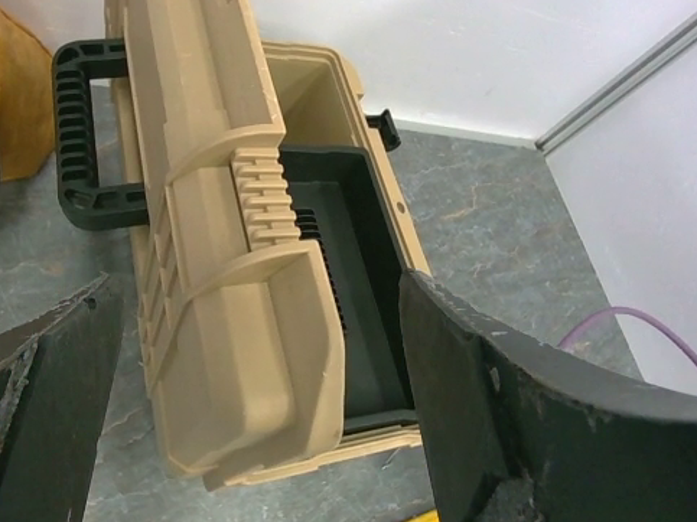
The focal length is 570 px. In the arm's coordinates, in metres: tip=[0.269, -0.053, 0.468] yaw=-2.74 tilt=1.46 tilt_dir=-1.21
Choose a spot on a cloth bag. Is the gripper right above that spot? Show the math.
Cloth bag: at (18, 113)
Where the gripper would land: (85, 498)
Error right in the picture ≈ -0.127 m
Error up in the picture ≈ 0.297 m
Picture right, in the arm's axes = (cos(yaw), sin(yaw)) = (cos(-2.74), sin(-2.74)) = (-0.920, -0.391)
Picture up, in the arm's axes = (-sin(yaw), cos(yaw)) = (0.391, -0.920)
Move = error right * picture right + error up * picture up = -0.127 * (-0.920, -0.391) + 0.297 * (0.391, -0.920) = (0.233, -0.224) m
Target = tip + move = (0.269, -0.053) + (0.233, -0.224) = (0.502, -0.277) m
Length of the move = sqrt(0.233^2 + (-0.224)^2) = 0.323 m
Lined up (within 0.02 m)? 0.323 >= 0.02, so no
